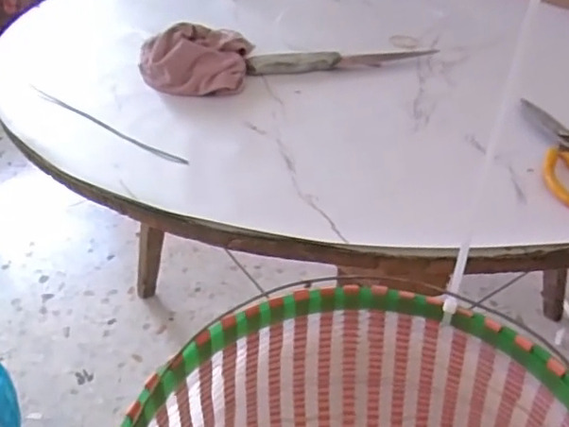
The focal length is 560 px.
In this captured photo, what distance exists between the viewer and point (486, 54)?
74.5 centimetres

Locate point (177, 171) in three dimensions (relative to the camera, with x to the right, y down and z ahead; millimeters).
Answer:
(-100, -39, 528)

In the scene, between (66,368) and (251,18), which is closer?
(251,18)

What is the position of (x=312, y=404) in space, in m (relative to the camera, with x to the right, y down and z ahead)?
(0.033, 0.229, 0.676)

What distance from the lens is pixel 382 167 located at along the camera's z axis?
52.1 centimetres

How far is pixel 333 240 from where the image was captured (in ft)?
1.437

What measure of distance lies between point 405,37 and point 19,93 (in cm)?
50.2

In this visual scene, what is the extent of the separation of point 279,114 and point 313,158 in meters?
0.099

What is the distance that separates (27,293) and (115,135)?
0.824 meters

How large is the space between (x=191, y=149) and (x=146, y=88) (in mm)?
156

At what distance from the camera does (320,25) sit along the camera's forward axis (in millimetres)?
813

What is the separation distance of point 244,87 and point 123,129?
15.5 cm

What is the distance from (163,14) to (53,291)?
2.251 feet

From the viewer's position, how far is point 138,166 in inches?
21.19

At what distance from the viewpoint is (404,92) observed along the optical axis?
64.5 cm

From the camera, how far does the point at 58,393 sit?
1058mm

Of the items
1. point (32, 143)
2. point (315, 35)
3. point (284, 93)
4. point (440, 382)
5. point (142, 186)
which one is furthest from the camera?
point (315, 35)

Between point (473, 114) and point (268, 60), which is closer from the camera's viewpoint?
point (473, 114)

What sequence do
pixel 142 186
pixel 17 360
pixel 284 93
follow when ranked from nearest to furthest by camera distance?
pixel 142 186
pixel 284 93
pixel 17 360

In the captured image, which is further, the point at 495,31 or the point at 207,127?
the point at 495,31

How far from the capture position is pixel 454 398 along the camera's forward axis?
431mm

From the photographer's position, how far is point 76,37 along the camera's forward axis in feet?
2.646

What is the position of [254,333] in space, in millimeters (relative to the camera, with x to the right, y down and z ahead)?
(-20, 79, 373)
